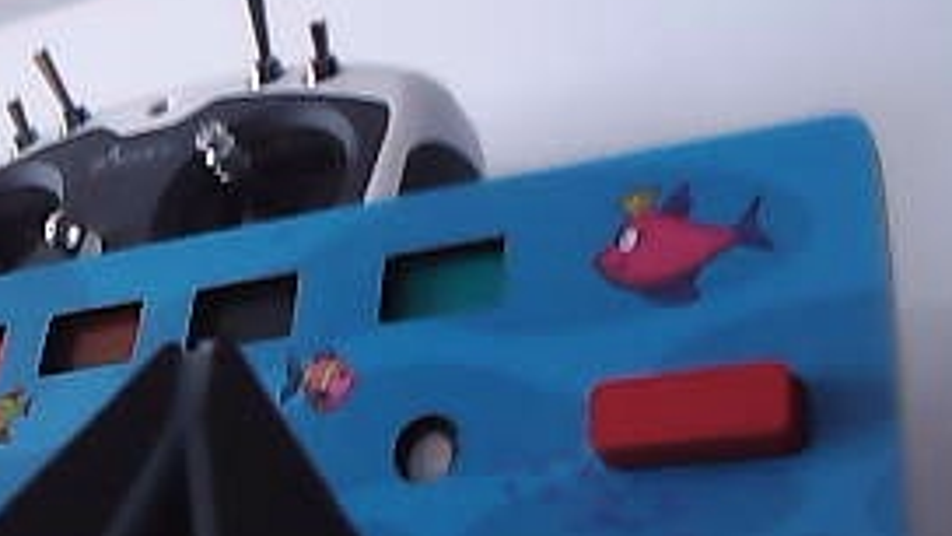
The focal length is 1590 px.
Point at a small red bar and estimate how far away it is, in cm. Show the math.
Position in the image: (726, 411)
Endpoints: (588, 424), (804, 406)
Size in the image = √((804 - 588)² + (424 - 406)²) = 217 px
Physical size ≈ 3.4 cm
Distance = focal length × physical size / size in the image = 1590 × 3.4 / 217 = 24.9 cm
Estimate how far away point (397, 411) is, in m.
0.288
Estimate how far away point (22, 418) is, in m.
0.335
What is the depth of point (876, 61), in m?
0.403
